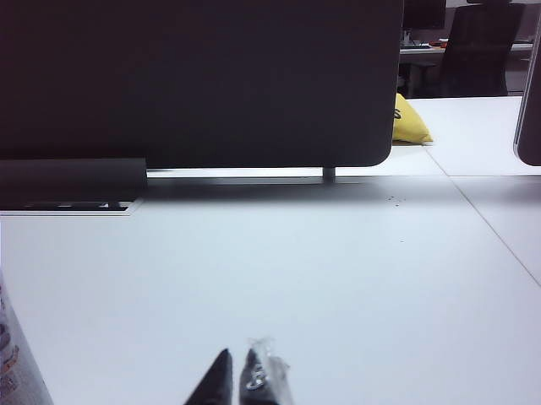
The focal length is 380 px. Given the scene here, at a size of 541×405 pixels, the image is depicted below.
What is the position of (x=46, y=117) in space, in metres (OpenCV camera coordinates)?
(-0.392, -0.143, 0.660)

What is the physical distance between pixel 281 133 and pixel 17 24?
17.41 inches

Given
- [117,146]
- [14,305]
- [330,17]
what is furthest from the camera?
[117,146]

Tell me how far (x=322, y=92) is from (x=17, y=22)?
1.584 ft

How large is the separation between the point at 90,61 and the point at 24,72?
0.117 meters

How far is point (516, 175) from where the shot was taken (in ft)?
2.159

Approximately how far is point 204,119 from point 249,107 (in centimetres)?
8.0

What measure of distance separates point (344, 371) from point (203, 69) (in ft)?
1.582

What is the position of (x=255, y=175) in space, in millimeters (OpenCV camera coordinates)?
(-37, -49, 713)

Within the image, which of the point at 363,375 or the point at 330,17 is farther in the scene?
the point at 330,17

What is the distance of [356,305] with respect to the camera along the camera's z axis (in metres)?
0.370

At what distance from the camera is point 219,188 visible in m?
0.661

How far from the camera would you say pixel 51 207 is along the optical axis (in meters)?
0.612

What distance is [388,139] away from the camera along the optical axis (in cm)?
63.0

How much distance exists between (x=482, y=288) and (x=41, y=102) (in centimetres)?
70.1

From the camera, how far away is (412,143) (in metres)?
0.854

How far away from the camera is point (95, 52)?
60.2cm

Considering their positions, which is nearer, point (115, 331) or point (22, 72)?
point (115, 331)

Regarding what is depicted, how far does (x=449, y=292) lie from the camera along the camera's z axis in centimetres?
38.1

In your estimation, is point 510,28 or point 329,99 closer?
point 329,99

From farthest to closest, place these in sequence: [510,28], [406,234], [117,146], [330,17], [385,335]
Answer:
[510,28] > [117,146] > [330,17] > [406,234] > [385,335]

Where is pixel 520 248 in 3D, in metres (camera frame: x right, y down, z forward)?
(0.285, 0.055, 0.450)

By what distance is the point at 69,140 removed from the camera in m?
0.677
